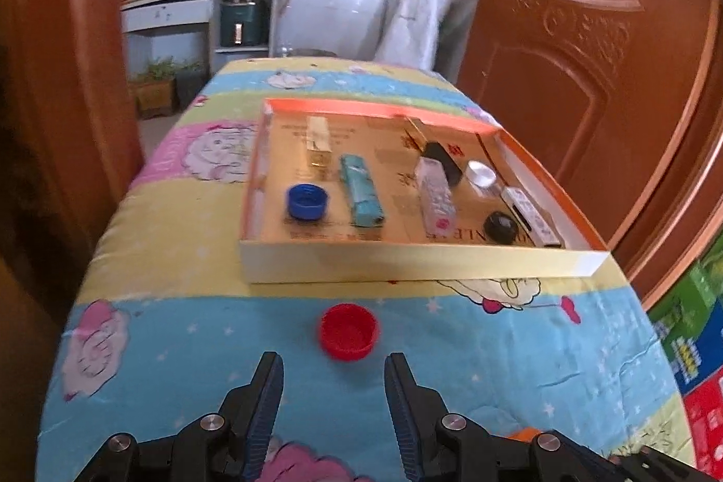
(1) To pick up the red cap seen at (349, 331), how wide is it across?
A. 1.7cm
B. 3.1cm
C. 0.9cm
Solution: B
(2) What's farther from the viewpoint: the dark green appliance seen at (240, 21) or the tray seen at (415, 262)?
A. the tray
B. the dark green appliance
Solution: B
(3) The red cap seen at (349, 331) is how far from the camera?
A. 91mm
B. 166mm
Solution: B
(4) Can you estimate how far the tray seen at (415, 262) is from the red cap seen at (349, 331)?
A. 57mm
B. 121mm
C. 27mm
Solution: A
